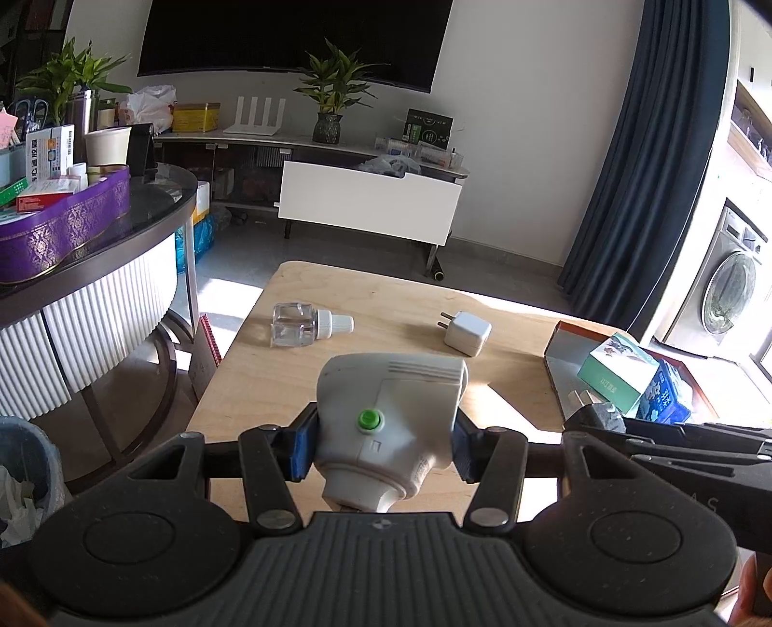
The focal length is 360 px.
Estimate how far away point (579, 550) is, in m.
0.048
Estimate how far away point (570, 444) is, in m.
0.089
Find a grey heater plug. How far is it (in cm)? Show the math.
Pixel: (391, 415)
Edges: (318, 429), (452, 434)
Size in pixels = √((452 - 318)² + (434 - 429)²) = 134 px
True size ≈ 4.7 cm
Depth = focal length × true size / size in pixels = 360 × 4.7 / 134 = 12.6 cm
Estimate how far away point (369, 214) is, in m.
1.012
